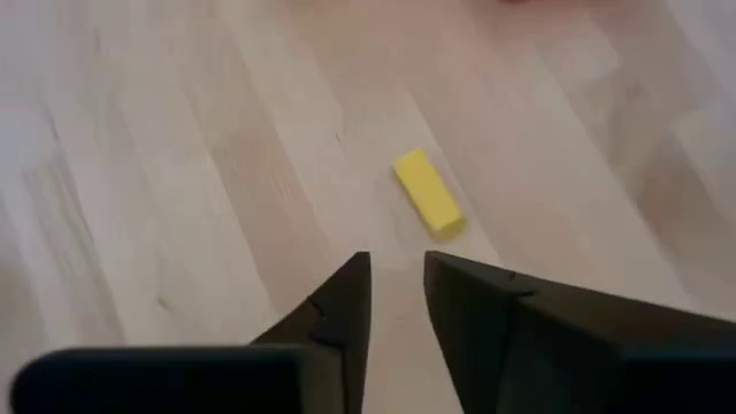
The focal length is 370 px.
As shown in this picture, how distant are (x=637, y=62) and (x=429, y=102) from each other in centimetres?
14.3

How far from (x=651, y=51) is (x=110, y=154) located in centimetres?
37.6

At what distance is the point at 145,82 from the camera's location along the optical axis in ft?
0.872

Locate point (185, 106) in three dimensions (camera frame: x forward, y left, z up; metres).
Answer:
(0.260, 0.126, 0.069)

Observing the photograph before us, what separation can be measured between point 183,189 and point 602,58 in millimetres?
295

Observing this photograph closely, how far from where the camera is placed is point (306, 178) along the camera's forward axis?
0.805 ft

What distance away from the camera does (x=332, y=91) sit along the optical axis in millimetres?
256

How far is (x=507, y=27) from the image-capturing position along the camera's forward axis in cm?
25.9

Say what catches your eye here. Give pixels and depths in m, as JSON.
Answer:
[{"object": "stub", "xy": [428, 192], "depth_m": 0.234}]

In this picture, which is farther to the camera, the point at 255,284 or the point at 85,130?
the point at 85,130

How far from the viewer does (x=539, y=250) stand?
22.9cm

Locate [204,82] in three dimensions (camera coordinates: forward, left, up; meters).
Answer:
(0.263, 0.115, 0.086)

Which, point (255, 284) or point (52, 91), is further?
point (52, 91)

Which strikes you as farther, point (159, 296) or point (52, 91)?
point (52, 91)

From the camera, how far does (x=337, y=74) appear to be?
0.259 meters

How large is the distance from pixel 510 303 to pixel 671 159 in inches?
9.57

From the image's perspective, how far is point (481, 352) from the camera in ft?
0.229

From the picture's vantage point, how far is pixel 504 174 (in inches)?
9.43
